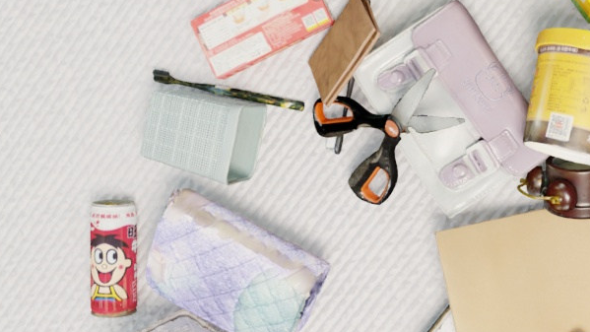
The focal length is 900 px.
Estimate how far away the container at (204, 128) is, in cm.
102.3
